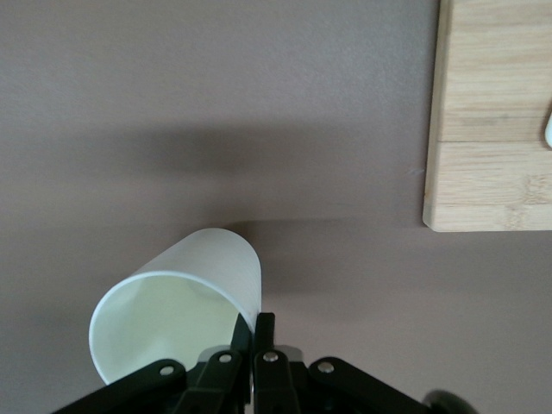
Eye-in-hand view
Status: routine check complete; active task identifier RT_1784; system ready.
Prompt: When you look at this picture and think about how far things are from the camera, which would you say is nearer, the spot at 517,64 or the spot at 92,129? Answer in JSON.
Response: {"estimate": "spot at 517,64"}

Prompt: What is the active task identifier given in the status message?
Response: RT_1784

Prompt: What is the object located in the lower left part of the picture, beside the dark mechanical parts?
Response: A white cup

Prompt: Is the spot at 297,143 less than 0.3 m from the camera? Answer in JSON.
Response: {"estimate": true}

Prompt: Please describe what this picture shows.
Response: A black robotic gripper is positioned at the rim of a white cup on a grey surface, with part of a light wooden board visible in the upper right.

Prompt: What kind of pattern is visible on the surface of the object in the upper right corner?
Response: Wood grain

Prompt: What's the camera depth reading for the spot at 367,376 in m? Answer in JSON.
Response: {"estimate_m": 0.104}

